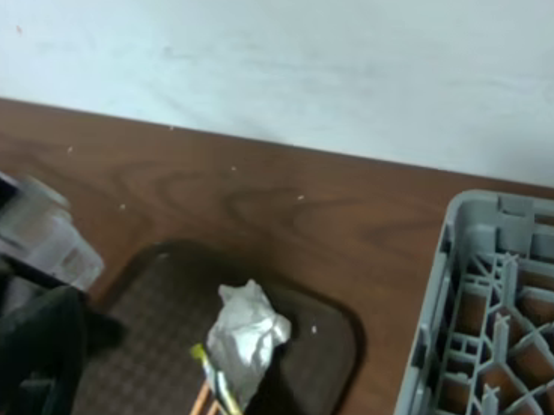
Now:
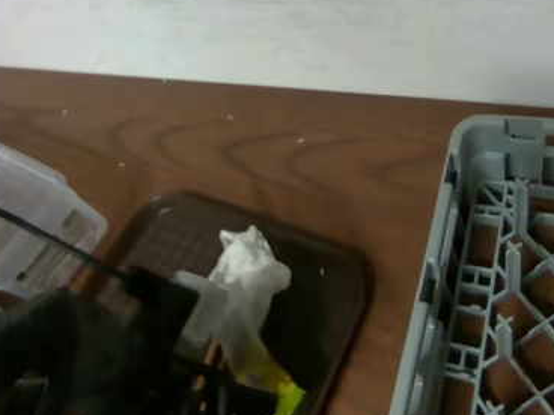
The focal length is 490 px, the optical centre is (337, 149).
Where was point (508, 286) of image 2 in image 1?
[494, 357]
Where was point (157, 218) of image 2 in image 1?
[154, 263]
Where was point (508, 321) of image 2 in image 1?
[494, 391]
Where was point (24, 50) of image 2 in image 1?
[38, 86]
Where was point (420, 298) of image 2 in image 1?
[412, 362]
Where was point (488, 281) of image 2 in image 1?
[475, 351]
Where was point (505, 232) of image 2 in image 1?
[492, 303]
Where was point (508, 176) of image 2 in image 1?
[498, 249]
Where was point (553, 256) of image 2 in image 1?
[538, 330]
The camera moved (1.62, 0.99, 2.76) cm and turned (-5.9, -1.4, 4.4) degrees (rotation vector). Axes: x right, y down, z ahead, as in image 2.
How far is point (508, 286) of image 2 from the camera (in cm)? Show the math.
In image 1: (494, 357)
Lens distortion: small
Without the rotation = (494, 357) rotated by (5.9, 1.4, -4.4) degrees = (515, 289)
Disparity in x = 515 - 508 = 7 px, too small to triangulate
Depth by eye ≈ 39.4 cm
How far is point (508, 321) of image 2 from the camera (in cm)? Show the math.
In image 1: (494, 391)
Lens distortion: small
Without the rotation = (494, 391) rotated by (5.9, 1.4, -4.4) degrees = (516, 320)
Disparity in x = 516 - 508 = 8 px, too small to triangulate
Depth by eye ≈ 31.5 cm
